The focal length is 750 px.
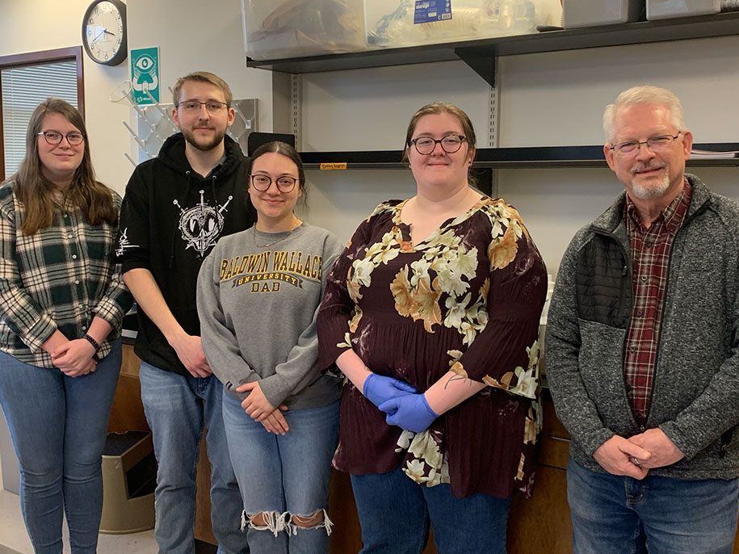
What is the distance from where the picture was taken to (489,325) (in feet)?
5.60

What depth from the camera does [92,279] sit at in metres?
2.32

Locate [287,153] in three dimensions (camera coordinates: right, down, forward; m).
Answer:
(-0.22, -0.34, 2.07)

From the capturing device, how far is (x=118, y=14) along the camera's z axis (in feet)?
13.9

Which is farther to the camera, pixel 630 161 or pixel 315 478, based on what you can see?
pixel 315 478

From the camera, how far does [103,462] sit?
2.91 metres

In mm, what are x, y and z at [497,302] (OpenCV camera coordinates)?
(293, 58, 1708)

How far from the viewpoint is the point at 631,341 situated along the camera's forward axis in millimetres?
1580

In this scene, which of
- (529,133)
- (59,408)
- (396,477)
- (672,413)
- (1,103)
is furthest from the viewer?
(1,103)

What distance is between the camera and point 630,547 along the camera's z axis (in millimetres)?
1668

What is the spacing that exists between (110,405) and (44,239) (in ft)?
1.81

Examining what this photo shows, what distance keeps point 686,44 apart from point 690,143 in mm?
981

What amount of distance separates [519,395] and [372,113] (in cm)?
173

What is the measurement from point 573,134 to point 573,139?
0.02 m

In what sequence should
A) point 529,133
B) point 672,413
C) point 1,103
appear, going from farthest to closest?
point 1,103, point 529,133, point 672,413

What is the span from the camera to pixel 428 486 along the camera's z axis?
5.83ft

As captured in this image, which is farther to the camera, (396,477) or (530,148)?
(530,148)

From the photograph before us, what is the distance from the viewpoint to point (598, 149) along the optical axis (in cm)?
238

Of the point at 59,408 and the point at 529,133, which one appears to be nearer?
the point at 59,408

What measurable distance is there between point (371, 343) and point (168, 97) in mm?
2200

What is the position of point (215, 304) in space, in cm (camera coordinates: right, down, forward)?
(-42, 7, 208)

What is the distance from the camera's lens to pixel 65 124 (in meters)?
2.26

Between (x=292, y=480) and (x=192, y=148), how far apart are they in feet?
3.31
